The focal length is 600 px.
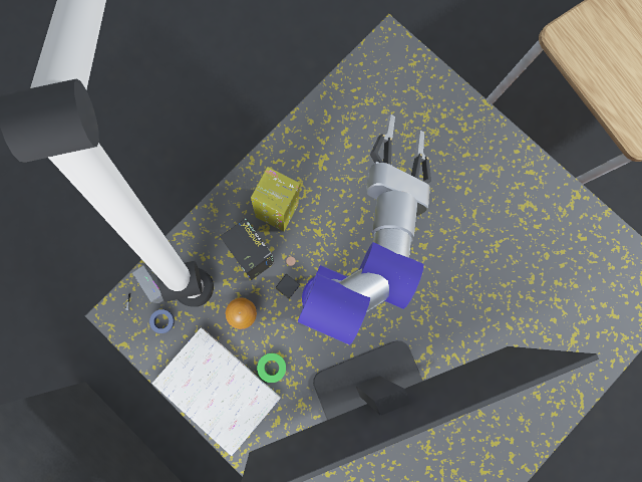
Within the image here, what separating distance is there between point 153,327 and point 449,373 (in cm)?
61.2

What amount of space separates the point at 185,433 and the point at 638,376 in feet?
4.779

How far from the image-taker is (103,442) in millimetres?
1592

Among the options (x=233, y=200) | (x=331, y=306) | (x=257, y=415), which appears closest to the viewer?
(x=331, y=306)

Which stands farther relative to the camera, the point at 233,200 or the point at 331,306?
the point at 233,200

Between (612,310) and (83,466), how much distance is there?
1.255 meters

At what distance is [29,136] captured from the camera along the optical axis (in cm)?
51.5

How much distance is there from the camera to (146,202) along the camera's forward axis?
1.953 m

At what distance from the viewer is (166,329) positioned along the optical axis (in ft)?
4.099

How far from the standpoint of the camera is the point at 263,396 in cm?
123.4

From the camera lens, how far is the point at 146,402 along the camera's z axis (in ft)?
6.110

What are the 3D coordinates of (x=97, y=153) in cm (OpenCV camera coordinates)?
(-23.0, -9.1, 60.1)

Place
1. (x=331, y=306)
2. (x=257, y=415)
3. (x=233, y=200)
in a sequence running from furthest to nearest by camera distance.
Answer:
(x=233, y=200) → (x=257, y=415) → (x=331, y=306)

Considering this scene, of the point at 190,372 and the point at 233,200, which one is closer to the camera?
the point at 190,372

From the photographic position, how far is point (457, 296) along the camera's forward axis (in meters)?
1.318

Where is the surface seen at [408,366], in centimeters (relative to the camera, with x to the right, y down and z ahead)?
(18.6, 26.6, 128.0)

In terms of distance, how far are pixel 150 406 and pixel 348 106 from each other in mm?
1140

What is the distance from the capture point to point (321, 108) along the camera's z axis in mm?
1360

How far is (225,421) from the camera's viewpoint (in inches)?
48.09

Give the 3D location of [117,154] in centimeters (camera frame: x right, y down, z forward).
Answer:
(-68.6, -29.3, 197.1)

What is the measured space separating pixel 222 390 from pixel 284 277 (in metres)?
0.268

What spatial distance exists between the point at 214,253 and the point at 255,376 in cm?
27.9
